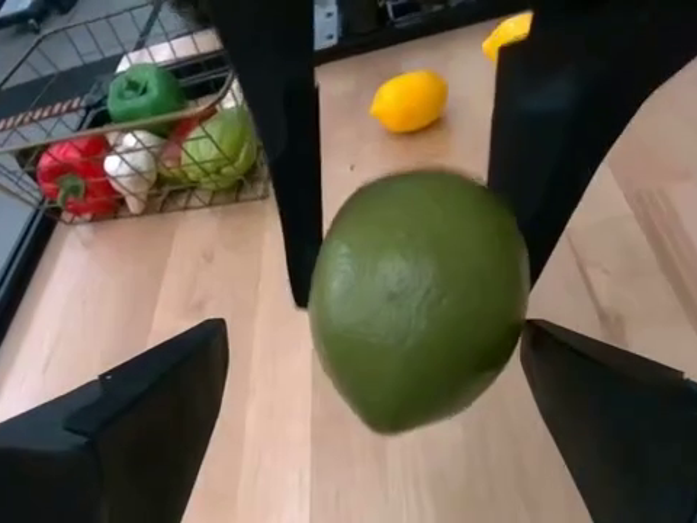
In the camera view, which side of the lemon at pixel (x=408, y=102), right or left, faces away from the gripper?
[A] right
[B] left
A

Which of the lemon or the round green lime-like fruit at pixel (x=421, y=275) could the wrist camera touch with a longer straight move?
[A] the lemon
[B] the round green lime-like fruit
A

